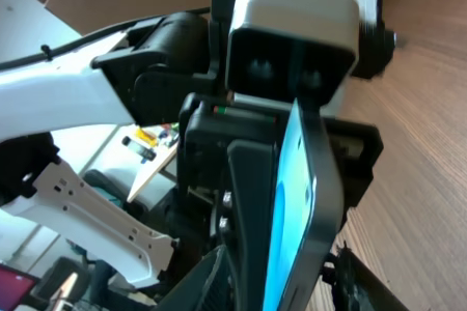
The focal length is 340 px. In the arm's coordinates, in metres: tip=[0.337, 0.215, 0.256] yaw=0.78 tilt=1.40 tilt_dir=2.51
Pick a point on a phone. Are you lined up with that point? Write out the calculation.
Phone: pixel (313, 230)
Where the gripper would land, going straight down: below the picture
Offset right in the picture ≈ 0.026 m
Offset up in the picture ≈ -0.010 m (measured in the arm's xy plane; from this camera angle, the point appears above the landing spot)
Picture right, in the arm's axes = (cos(yaw), sin(yaw)) = (cos(0.78), sin(0.78)) = (0.711, 0.703)
Picture up, in the arm's axes = (-sin(yaw), cos(yaw)) = (-0.703, 0.711)
Move = offset right * picture right + offset up * picture up = 0.026 * (0.711, 0.703) + (-0.010) * (-0.703, 0.711) = (0.026, 0.011) m
Target = tip + move = (0.337, 0.215) + (0.026, 0.011) = (0.363, 0.226) m
Distance to move = sqrt(0.026^2 + 0.011^2) = 0.028 m
Lined up (within 0.02 m)? 0.028 >= 0.02, so no
